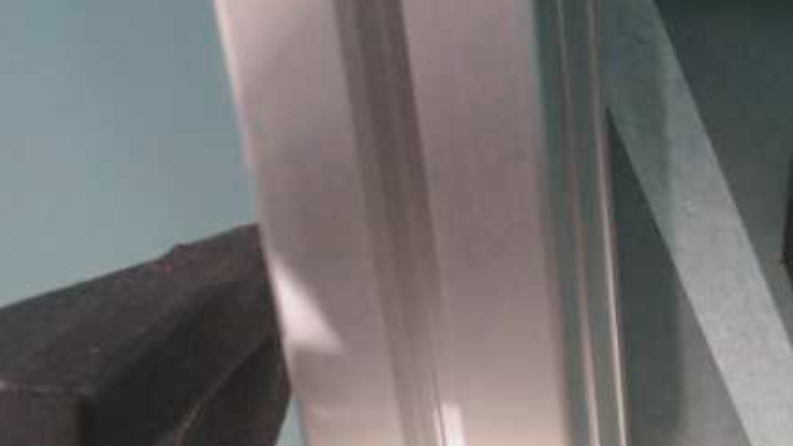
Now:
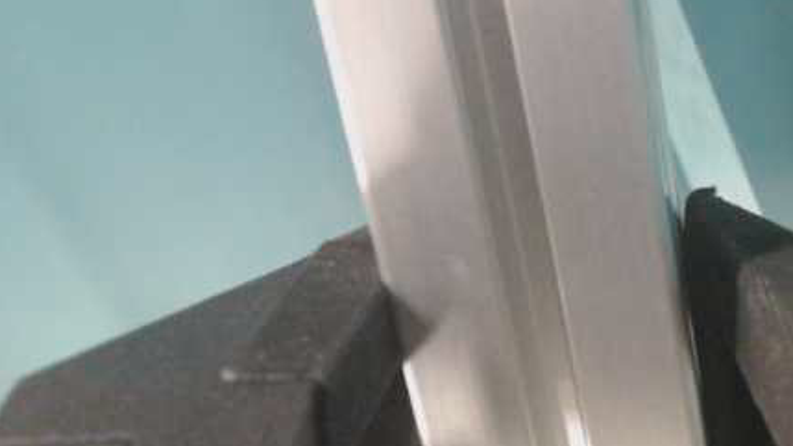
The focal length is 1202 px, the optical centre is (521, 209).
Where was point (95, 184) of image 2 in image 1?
out of view
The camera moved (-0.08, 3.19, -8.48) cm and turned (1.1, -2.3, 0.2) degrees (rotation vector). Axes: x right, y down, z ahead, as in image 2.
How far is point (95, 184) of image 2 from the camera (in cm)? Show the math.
Match in image 1: out of view, so can't triangulate
Depth by eye ≈ 28.8 cm
